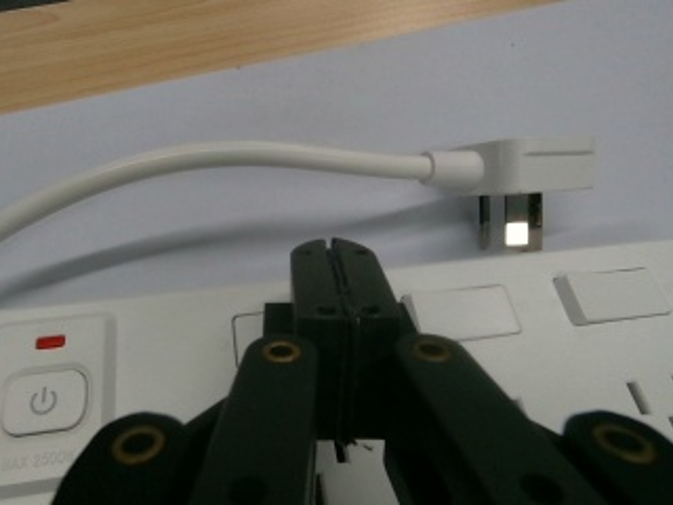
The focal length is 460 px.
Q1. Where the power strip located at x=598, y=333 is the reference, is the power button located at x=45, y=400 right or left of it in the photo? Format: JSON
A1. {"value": "left"}

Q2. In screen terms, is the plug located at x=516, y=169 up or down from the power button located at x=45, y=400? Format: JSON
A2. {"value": "up"}

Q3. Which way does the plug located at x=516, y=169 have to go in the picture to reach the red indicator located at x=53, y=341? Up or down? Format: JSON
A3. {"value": "down"}

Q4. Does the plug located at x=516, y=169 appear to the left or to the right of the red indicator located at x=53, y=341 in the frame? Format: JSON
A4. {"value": "right"}

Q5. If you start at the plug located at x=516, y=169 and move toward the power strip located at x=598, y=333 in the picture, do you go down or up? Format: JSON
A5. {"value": "down"}

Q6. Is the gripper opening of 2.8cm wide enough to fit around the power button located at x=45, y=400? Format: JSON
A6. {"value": true}

